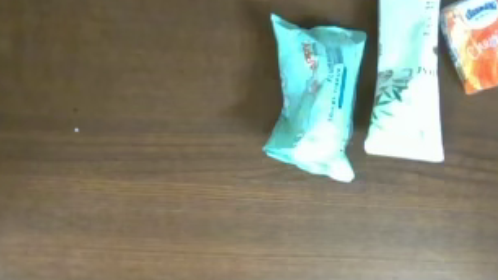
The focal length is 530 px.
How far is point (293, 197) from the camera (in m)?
0.431
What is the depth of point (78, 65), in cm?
41.0
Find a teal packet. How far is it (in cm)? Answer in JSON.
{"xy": [321, 51], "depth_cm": 38.9}
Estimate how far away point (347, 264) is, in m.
0.436
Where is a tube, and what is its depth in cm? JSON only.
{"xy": [404, 137], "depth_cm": 40.1}
